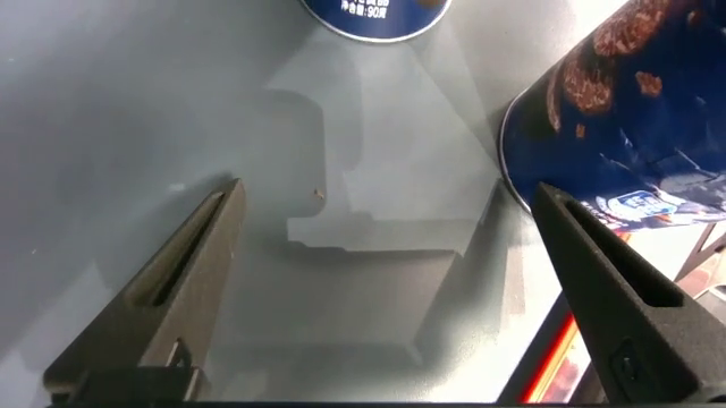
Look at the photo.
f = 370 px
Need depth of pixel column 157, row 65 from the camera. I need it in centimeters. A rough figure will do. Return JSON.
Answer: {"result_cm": 13}
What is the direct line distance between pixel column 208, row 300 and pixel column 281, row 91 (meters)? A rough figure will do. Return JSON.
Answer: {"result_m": 0.08}
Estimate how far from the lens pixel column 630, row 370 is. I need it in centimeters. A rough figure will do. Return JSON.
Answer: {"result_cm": 8}
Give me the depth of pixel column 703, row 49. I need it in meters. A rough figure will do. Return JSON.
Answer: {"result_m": 0.07}
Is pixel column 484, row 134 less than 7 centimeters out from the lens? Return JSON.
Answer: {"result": false}
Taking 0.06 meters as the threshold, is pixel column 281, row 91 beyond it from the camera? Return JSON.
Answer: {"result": true}
